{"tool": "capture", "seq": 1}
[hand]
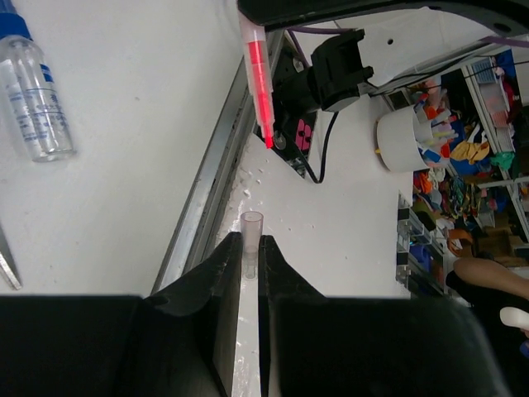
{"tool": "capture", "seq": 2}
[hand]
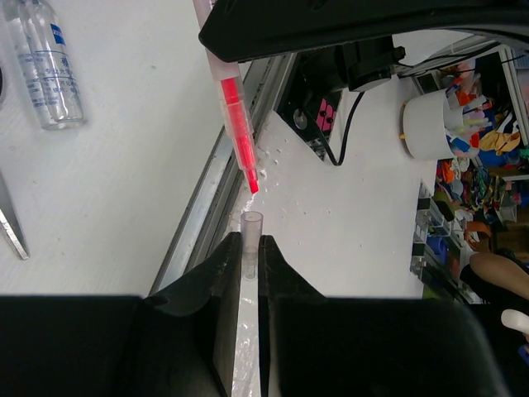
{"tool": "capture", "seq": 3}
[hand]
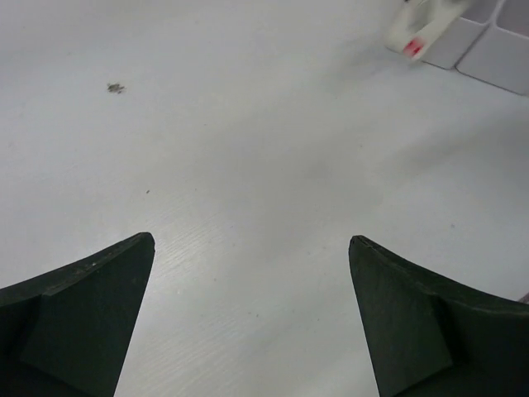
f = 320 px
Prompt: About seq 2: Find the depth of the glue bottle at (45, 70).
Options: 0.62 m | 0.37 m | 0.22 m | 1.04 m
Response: 0.22 m

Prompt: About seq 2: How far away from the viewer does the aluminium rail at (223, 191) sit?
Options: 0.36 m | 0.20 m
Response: 0.36 m

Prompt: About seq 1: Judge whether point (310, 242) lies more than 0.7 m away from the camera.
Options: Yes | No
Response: No

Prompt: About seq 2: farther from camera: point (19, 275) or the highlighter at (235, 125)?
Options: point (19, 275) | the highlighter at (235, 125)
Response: point (19, 275)

